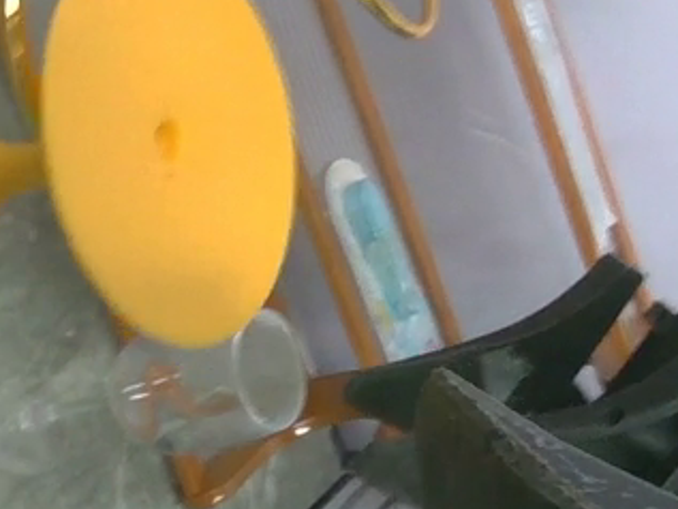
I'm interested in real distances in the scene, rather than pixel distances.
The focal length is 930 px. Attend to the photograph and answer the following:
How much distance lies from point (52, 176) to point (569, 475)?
0.082m

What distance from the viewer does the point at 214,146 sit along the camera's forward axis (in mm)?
175

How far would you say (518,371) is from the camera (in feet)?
1.189

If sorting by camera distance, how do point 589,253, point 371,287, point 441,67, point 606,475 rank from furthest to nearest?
1. point 441,67
2. point 371,287
3. point 589,253
4. point 606,475

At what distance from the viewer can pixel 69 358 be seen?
22.18 inches

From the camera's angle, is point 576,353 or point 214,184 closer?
point 214,184

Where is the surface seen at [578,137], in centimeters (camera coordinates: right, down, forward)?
(13.8, -6.8, 56.7)

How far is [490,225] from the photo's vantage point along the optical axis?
769mm

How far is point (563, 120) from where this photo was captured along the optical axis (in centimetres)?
54.0

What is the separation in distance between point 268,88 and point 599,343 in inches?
8.66

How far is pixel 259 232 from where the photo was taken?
18.3 centimetres

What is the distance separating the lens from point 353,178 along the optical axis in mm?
607

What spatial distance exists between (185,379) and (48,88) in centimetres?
31.4

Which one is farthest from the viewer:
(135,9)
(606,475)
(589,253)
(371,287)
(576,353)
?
(371,287)

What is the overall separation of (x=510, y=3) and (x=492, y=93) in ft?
0.771

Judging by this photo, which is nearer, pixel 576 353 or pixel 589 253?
pixel 576 353

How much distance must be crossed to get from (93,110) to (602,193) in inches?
19.14

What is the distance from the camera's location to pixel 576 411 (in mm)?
300

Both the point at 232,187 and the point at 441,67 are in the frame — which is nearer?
the point at 232,187

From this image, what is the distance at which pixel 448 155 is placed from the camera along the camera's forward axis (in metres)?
0.769

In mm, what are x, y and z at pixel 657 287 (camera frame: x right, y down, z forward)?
(235, 25, 729)

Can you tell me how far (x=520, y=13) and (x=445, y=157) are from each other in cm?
26.1

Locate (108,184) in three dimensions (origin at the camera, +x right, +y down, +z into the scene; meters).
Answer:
(-0.037, -0.011, 0.146)
